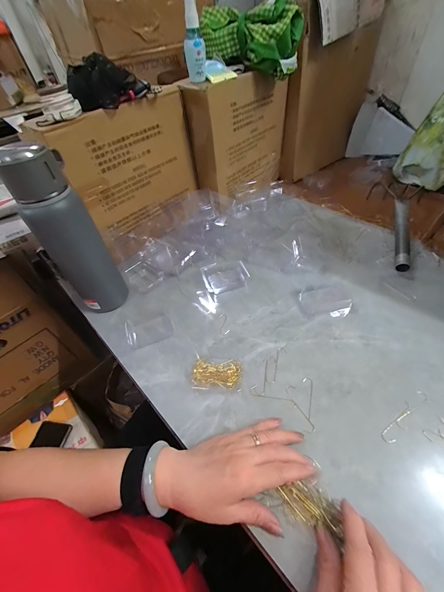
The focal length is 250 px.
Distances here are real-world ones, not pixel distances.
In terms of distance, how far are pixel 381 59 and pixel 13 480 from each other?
47.26 inches

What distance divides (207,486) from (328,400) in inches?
7.41

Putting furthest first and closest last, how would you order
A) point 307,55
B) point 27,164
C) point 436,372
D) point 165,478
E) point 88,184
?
point 307,55 → point 88,184 → point 436,372 → point 27,164 → point 165,478

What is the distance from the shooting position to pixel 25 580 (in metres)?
0.173

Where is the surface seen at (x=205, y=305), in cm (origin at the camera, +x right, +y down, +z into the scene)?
(-3.2, 1.8, 48.0)

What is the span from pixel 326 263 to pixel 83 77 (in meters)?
0.546

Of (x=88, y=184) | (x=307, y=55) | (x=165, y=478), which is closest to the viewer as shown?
(x=165, y=478)

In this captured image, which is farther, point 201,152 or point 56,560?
point 201,152

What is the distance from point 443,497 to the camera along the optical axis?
0.864ft

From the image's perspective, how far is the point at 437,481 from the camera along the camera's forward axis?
10.70 inches

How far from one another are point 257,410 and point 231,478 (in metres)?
0.103

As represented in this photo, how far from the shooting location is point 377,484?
0.910 ft

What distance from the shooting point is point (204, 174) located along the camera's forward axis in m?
0.607

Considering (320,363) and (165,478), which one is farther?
(320,363)

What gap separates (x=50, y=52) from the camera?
1.769 meters

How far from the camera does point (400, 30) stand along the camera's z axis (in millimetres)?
672

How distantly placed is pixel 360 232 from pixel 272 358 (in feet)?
1.283

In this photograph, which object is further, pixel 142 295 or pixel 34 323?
pixel 34 323

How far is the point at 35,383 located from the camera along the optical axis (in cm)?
67.3

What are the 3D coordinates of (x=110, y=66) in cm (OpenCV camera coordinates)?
(-19.1, -39.2, 43.2)

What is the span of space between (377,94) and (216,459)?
1060 millimetres

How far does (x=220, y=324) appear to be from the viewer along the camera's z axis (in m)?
0.446

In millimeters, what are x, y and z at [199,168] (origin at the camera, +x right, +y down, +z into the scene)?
(-55, -307, 611)
